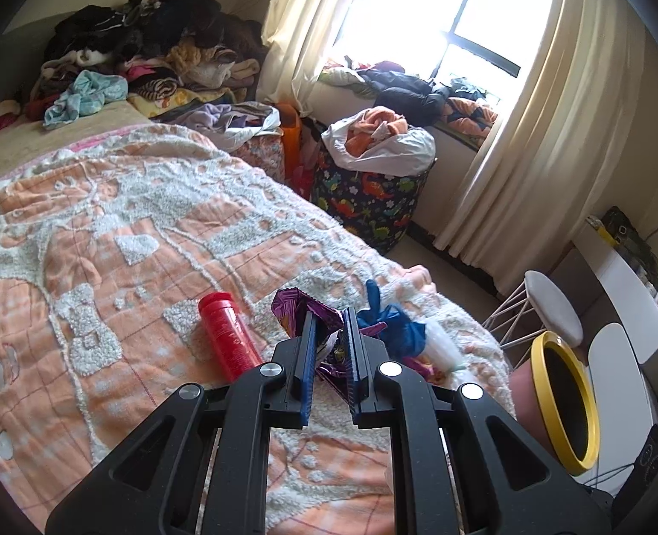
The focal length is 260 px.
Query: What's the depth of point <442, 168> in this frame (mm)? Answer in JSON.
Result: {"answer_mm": 1227}
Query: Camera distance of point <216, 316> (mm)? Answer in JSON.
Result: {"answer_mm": 185}
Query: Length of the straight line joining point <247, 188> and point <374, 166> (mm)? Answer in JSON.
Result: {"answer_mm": 722}
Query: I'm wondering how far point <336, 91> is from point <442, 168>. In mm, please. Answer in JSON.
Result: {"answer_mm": 791}
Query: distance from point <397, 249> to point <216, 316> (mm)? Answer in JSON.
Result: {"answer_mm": 1282}
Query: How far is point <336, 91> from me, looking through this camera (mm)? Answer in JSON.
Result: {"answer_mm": 1345}
